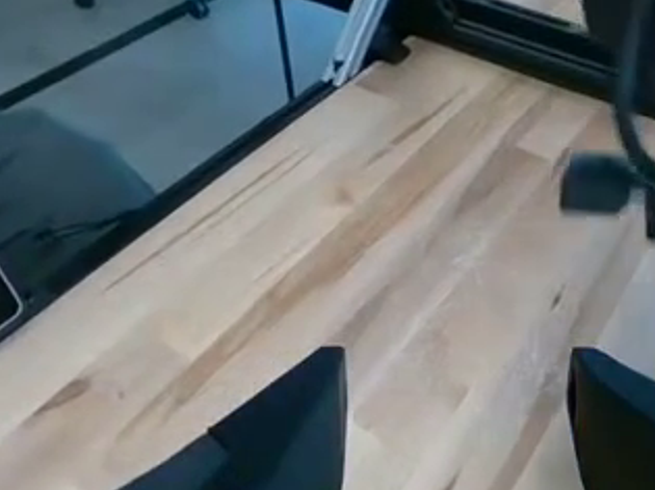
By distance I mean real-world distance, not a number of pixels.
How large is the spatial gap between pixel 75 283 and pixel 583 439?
14.71 inches

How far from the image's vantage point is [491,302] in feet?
1.272

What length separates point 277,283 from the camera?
40.8 centimetres

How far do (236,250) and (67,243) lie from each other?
0.099 meters

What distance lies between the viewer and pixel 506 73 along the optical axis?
563 mm

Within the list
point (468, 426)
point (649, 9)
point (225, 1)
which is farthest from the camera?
point (225, 1)

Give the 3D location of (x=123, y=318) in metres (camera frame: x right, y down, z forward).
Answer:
(-0.114, 0.042, 0.395)

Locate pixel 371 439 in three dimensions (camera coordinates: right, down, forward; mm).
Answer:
(23, 96, 330)

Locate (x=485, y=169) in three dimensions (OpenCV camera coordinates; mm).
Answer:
(114, -54, 473)

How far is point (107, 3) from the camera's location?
7.593 ft

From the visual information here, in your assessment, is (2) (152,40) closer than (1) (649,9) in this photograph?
No

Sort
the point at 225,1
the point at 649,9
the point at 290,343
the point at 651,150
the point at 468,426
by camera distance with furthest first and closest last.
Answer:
1. the point at 225,1
2. the point at 651,150
3. the point at 290,343
4. the point at 468,426
5. the point at 649,9

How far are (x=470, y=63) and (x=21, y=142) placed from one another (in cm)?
37.7

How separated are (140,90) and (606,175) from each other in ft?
5.949

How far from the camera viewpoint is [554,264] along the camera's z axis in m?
0.405

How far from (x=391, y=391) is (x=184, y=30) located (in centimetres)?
203.2

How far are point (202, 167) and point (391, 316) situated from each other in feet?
0.618

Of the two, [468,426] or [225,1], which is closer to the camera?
[468,426]

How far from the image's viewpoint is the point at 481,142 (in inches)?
19.55

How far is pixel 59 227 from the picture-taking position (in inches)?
16.56

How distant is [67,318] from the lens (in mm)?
397

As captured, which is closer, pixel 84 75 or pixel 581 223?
pixel 581 223

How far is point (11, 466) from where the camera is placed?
1.095ft
